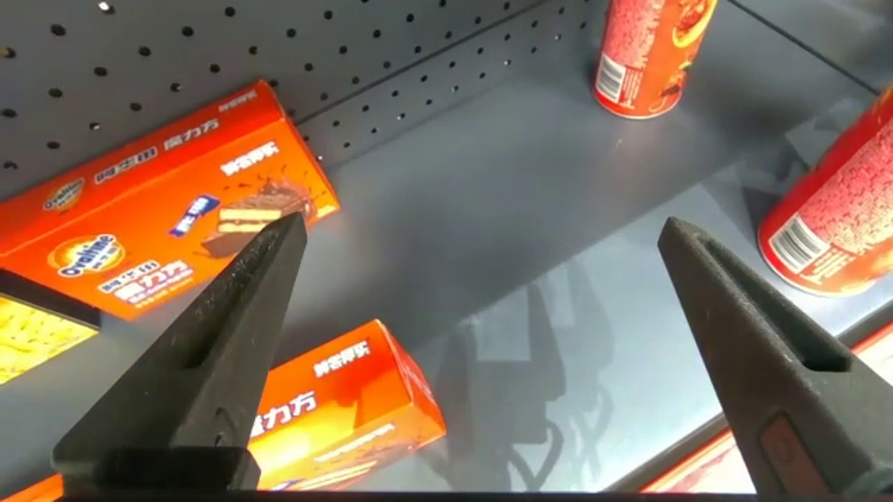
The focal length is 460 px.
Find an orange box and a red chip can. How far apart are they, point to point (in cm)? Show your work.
Orange box: pixel (129, 229), depth ≈ 27.7 cm
Red chip can: pixel (656, 28), depth ≈ 29.4 cm
Difference across the image ≈ 35.6 cm
Depth difference = 29.4 - 27.7 = 1.7 cm
Total distance = √(difference across the image² + depth difference²) = √(35.6² + 1.7²) = 35.6 cm
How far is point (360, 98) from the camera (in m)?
0.342
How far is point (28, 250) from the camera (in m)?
0.253
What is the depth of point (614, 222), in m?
0.317
